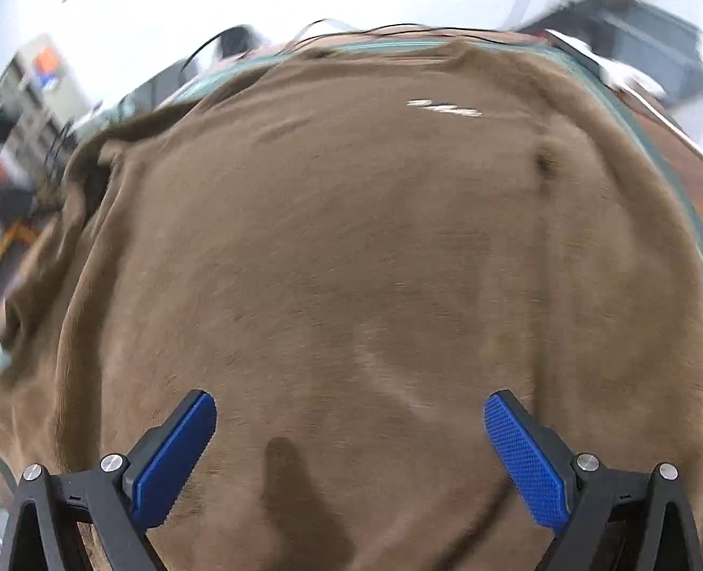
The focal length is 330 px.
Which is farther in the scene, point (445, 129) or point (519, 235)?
point (445, 129)

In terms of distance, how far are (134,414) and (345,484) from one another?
0.126 meters

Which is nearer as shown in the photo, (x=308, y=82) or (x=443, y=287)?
(x=443, y=287)

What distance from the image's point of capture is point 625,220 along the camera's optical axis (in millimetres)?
148

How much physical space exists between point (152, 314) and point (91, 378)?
6.9cm

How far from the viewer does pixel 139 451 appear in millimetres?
67

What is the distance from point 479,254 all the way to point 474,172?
70 millimetres

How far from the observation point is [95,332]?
0.189 metres

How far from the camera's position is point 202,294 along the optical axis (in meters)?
0.186

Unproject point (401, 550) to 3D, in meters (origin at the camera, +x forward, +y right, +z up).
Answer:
(0.094, 0.019, -0.101)

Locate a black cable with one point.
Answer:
[375, 32]

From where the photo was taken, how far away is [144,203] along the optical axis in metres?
0.265

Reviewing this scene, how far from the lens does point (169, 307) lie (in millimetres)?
186

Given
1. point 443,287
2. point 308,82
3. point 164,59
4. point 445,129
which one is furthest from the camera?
point 164,59

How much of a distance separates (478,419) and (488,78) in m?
0.322

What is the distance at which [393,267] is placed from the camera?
6.67 inches

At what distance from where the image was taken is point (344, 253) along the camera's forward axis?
0.595 feet

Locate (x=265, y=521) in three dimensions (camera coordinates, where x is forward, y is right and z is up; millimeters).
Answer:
(109, -36, -99)
